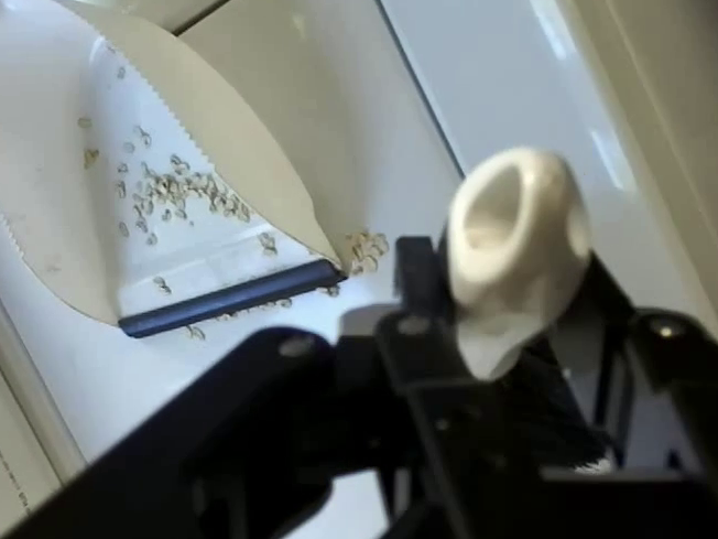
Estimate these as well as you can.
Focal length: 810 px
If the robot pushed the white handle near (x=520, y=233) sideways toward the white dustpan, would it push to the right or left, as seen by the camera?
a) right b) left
b
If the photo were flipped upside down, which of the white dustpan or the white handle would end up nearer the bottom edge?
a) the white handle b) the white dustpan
b
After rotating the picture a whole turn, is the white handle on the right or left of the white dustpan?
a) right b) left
a
